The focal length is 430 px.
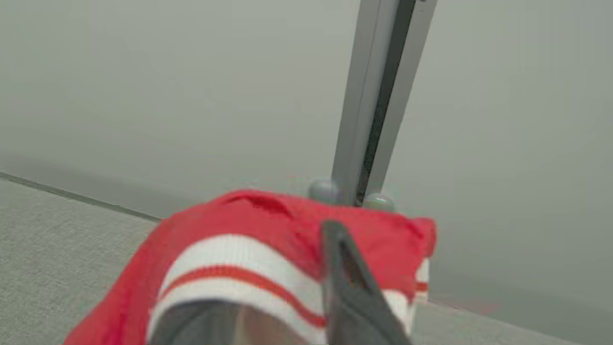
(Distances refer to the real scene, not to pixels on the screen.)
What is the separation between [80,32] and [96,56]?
3.2 centimetres

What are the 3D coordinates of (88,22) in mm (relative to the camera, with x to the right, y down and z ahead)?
(-257, -177, 499)

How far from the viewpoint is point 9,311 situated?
22.1cm

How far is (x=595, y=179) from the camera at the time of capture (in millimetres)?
440

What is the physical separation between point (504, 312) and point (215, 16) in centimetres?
52.4

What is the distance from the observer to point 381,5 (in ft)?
1.355

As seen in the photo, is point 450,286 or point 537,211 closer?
point 537,211

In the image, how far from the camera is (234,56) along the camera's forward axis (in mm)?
475

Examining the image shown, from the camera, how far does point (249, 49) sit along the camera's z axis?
46.7 cm

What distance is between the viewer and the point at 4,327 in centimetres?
21.2

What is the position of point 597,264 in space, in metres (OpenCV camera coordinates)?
(0.336, 0.106, 0.494)

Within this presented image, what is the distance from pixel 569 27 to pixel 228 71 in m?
0.331

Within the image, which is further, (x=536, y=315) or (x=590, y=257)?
(x=536, y=315)

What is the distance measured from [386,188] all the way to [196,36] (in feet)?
0.916

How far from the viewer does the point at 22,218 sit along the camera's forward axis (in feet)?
0.958

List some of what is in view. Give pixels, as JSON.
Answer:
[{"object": "collar band", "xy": [234, 255]}]

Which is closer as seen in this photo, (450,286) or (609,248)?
(609,248)

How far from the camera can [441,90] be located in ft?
1.432
